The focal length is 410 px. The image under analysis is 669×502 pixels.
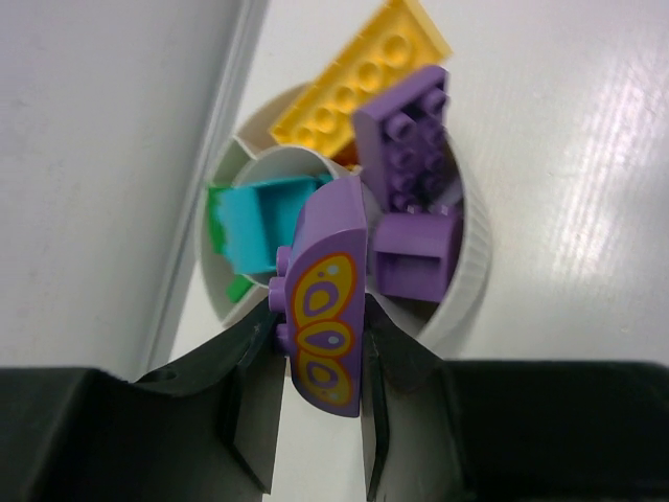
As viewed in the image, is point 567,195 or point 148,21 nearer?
point 567,195

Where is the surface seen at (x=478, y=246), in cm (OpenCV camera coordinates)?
(6.2, -0.5, 18.0)

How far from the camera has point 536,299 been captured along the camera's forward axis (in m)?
0.230

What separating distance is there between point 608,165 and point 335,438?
0.782ft

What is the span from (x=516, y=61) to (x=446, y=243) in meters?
0.158

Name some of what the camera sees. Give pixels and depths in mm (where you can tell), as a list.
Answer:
- white divided dish [477, 274]
- purple butterfly-printed brick [329, 282]: 95 mm

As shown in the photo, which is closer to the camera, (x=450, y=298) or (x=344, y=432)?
(x=450, y=298)

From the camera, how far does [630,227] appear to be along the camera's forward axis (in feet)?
0.696

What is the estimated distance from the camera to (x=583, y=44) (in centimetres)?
23.1

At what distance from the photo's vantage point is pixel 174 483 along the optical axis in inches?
2.09

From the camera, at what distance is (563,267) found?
0.739ft

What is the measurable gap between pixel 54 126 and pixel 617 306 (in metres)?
0.395

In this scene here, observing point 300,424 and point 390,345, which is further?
point 300,424

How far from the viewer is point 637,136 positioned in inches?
8.44

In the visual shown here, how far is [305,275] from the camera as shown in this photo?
9.5 cm

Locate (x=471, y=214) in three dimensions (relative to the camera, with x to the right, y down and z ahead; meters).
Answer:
(0.055, -0.017, 0.165)

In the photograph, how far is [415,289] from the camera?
0.570 feet

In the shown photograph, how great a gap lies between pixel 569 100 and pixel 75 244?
1.251 ft
